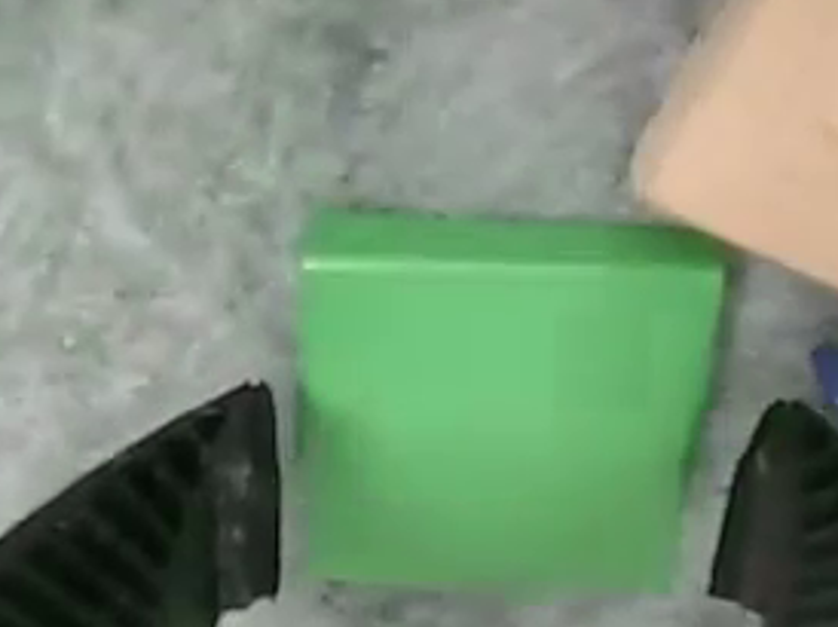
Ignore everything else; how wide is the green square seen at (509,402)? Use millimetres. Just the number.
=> 37
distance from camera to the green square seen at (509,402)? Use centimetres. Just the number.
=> 12.5
